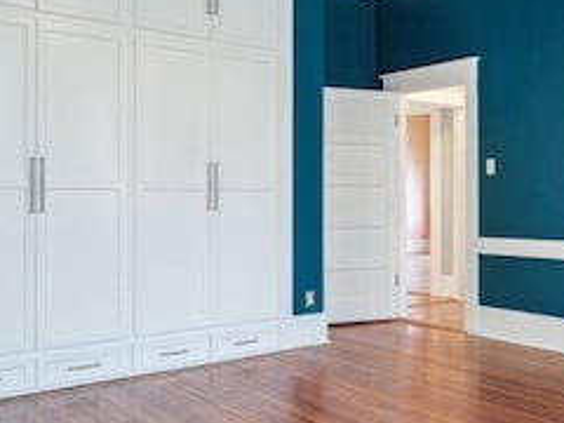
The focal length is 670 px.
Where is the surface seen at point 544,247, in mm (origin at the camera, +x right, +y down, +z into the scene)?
(1970, 276, 4798)

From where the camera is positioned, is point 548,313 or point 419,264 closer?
point 548,313

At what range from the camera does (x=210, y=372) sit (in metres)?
4.57

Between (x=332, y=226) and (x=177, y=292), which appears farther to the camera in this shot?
(x=332, y=226)

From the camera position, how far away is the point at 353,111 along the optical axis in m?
5.97

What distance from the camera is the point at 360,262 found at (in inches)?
237

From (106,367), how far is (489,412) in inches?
93.0

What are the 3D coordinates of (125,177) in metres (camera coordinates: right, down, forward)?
(-0.93, -0.23, 4.51)

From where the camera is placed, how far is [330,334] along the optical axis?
18.3 ft

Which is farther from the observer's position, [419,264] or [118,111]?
[419,264]

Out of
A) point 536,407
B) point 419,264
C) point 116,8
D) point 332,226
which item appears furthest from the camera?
point 419,264

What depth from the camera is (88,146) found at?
4386 mm

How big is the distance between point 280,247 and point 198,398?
1449 mm

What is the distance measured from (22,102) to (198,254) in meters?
1.44

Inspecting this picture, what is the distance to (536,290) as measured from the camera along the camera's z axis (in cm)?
486

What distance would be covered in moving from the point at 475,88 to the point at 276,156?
175 cm

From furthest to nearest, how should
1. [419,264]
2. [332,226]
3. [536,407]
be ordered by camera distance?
1. [419,264]
2. [332,226]
3. [536,407]

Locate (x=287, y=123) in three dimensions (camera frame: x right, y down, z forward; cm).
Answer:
(8, -67, 515)

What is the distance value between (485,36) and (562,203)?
5.06 ft

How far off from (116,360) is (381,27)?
12.4 ft

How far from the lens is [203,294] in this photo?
15.8 feet

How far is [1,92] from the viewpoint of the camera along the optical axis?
4.12 m

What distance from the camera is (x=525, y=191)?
4960mm
